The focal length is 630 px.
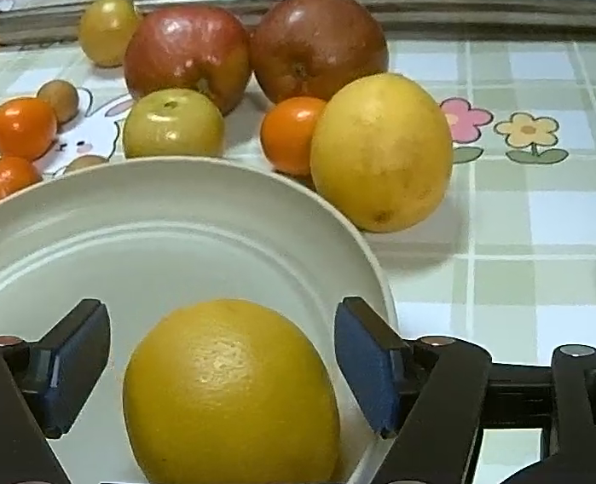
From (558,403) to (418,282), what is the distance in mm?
155

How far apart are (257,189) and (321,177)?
1.02 inches

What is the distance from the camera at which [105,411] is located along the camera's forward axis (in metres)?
0.202

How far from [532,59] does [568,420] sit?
305 millimetres

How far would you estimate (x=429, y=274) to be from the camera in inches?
9.25

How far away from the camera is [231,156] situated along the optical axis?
1.012 feet

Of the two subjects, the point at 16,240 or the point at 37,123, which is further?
the point at 37,123

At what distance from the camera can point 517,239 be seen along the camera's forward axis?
0.239m

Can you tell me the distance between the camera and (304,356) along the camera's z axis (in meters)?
0.141

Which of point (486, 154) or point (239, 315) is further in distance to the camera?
point (486, 154)

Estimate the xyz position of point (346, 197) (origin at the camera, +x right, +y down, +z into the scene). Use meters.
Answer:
(0.018, -0.016, 0.231)

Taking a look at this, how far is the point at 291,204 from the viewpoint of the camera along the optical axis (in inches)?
9.28

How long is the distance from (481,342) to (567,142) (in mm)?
121

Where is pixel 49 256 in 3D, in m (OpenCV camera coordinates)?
(-0.105, 0.008, 0.257)

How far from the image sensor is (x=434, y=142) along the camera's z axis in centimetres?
22.5

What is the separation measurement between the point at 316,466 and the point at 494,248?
0.432 feet

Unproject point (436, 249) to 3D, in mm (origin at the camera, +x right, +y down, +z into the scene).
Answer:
(53, 3, 244)

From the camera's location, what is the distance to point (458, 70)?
0.337 meters

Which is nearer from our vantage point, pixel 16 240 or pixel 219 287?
pixel 219 287

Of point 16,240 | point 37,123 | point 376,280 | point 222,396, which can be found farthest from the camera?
point 37,123

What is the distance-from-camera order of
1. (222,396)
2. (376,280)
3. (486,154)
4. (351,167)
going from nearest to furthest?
(222,396) < (376,280) < (351,167) < (486,154)

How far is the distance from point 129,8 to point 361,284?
0.885ft

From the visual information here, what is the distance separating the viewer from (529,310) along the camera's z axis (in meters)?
0.215
